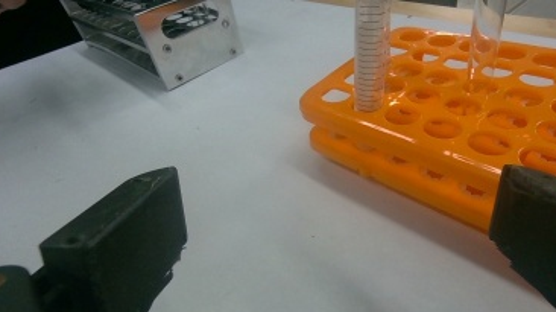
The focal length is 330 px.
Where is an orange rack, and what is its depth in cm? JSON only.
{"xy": [524, 114], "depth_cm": 16.1}
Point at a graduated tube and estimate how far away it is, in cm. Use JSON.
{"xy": [369, 52], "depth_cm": 15.9}
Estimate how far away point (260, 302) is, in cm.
16.2
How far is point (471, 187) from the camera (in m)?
0.161
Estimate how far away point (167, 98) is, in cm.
32.7
